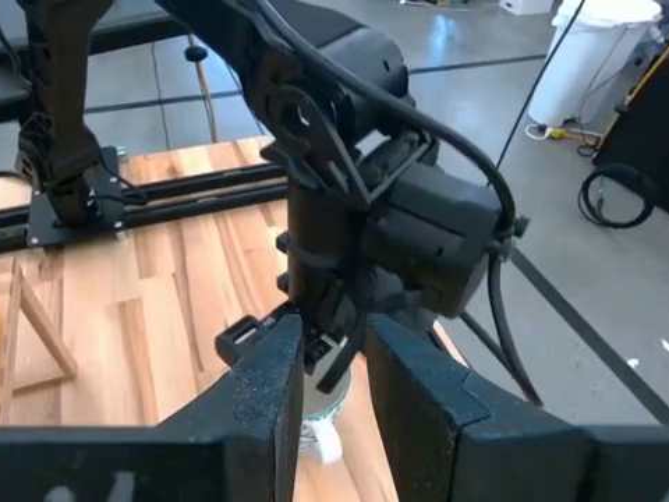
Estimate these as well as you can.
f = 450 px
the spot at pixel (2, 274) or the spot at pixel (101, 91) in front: The spot at pixel (2, 274).
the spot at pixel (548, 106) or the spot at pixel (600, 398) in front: The spot at pixel (600, 398).
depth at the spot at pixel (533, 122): 288 cm.
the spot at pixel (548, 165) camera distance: 255 cm.
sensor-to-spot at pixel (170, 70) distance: 279 cm.
